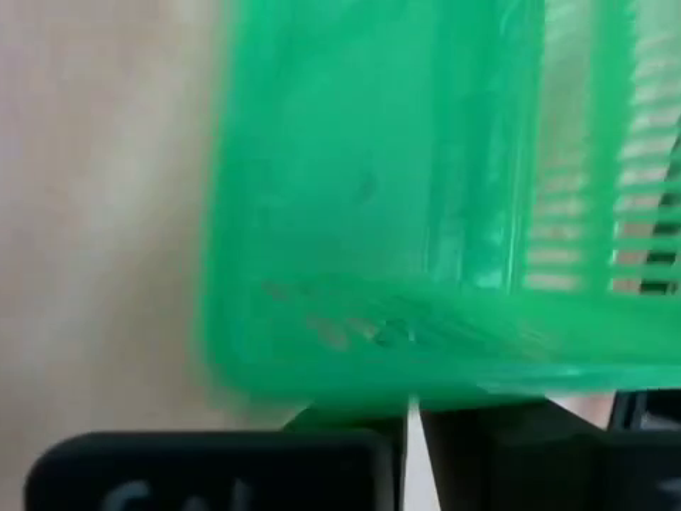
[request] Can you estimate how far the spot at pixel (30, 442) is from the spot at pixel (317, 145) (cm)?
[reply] 7.9
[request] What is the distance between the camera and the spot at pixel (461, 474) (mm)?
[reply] 66
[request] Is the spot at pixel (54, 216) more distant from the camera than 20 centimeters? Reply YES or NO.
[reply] NO
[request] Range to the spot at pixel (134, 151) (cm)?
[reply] 8.8
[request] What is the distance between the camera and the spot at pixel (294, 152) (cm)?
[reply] 10.3
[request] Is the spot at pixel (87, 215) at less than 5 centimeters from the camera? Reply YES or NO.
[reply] NO
